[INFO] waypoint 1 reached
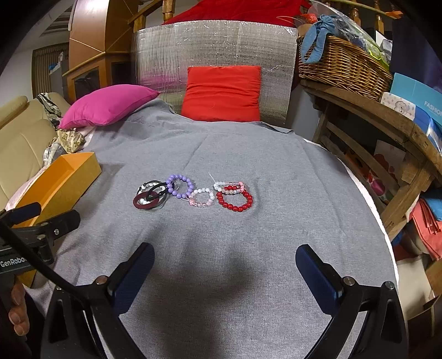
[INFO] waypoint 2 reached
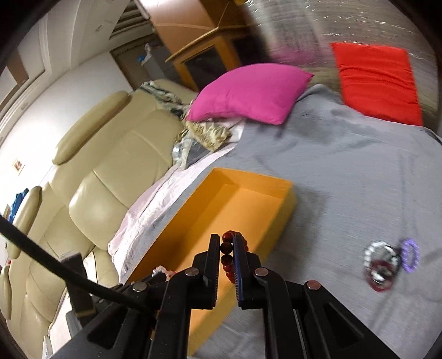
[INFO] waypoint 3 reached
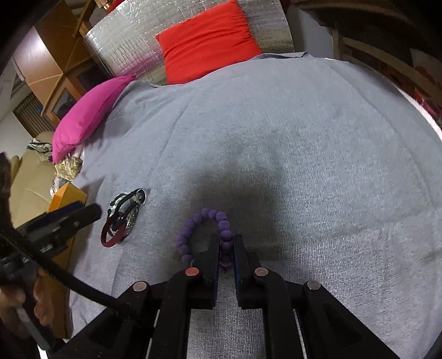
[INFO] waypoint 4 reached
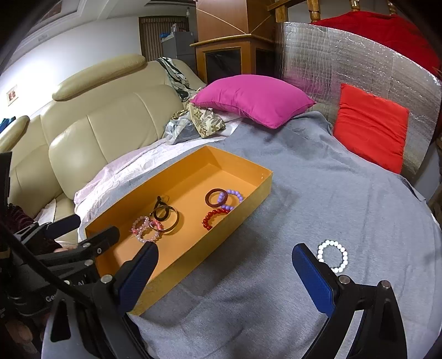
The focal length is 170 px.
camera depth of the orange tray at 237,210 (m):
0.280
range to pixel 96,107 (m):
0.488
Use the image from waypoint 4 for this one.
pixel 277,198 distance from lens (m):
0.360
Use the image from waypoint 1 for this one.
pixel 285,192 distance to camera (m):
0.336
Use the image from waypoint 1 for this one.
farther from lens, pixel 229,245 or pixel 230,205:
pixel 230,205
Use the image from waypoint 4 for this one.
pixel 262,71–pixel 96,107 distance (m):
0.883
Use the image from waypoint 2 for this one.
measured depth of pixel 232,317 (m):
0.225
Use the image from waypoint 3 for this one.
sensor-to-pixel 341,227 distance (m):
0.107
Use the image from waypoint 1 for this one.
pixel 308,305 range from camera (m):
0.169
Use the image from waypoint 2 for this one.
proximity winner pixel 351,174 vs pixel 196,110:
pixel 351,174
